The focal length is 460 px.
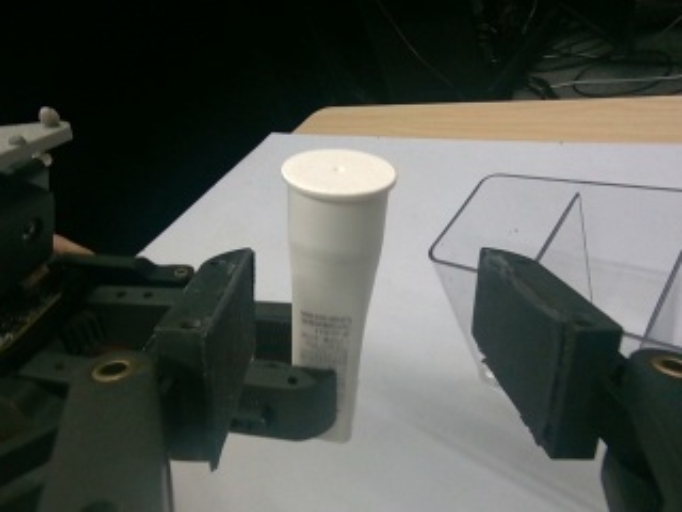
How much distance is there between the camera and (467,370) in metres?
0.276

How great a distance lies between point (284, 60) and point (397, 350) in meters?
1.331

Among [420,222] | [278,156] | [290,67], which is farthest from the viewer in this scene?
[290,67]

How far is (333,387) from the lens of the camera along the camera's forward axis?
128 millimetres

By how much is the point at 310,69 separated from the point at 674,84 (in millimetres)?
1110

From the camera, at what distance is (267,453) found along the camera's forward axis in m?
0.289

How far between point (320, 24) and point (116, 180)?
2.746ft

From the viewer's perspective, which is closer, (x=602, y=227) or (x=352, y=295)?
(x=352, y=295)

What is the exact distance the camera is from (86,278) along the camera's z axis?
16.9 centimetres

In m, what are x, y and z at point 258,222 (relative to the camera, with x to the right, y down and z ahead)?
(-0.089, -0.036, 0.497)

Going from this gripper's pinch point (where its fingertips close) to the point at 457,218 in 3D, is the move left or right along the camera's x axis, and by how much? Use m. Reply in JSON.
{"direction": "right", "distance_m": 0.049}

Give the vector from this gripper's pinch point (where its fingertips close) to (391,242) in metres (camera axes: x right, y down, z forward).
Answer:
(0.036, -0.018, 0.275)

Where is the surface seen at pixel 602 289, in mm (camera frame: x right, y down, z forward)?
(132, 17, 239)

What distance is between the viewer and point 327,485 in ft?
0.850

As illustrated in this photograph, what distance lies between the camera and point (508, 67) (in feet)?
5.507

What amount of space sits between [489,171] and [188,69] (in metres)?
1.055

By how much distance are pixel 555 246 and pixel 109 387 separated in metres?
0.186

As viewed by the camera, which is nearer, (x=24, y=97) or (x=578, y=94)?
(x=24, y=97)

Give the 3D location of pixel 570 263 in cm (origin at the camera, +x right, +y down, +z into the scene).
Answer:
(10.4, 0.3, 21.4)

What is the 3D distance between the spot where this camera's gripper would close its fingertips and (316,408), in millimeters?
39

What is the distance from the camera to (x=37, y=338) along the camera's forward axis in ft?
0.464

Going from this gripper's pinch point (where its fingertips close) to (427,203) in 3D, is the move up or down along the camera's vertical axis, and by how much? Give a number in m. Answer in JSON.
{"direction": "up", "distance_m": 0.052}

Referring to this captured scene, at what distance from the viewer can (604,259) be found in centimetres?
22.1

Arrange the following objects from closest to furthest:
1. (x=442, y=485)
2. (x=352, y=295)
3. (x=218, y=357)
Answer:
(x=218, y=357), (x=352, y=295), (x=442, y=485)

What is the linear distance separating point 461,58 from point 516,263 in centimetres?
161.4

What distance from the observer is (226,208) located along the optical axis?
0.551 meters

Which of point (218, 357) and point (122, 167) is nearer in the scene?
point (218, 357)
